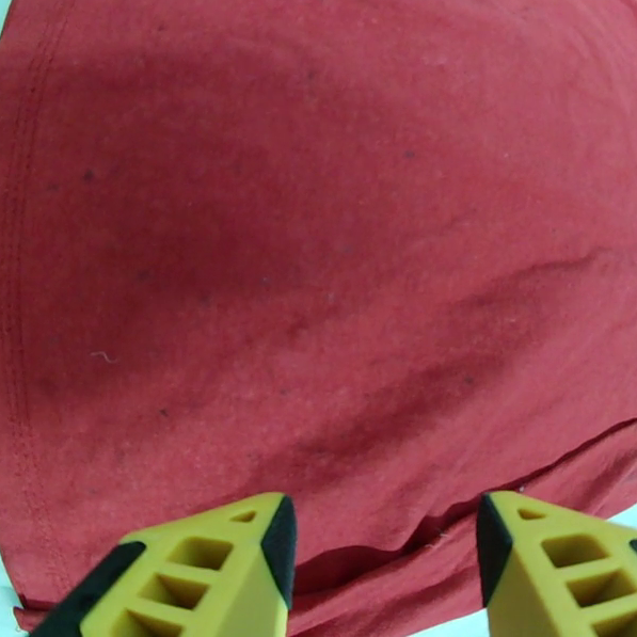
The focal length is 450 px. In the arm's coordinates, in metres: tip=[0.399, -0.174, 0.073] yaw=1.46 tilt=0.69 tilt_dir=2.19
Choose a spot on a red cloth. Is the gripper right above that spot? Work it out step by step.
Red cloth: pixel (382, 255)
Going straight down, the gripper lands at: (279, 446)
Offset right in the picture ≈ 0.039 m
Offset up in the picture ≈ 0.065 m
Picture right, in the arm's axes = (cos(yaw), sin(yaw)) = (cos(1.46), sin(1.46)) = (0.111, 0.994)
Picture up, in the arm's axes = (-sin(yaw), cos(yaw)) = (-0.994, 0.111)
Move = offset right × picture right + offset up × picture up = 0.039 × (0.111, 0.994) + 0.065 × (-0.994, 0.111) = (-0.060, 0.046) m
New position = tip + move = (0.399, -0.174) + (-0.060, 0.046) = (0.339, -0.128) m
Length of the move = √((-0.060)² + 0.046²) = 0.076 m
Lined up (within 0.02 m)? 0.076 ≥ 0.02, so no
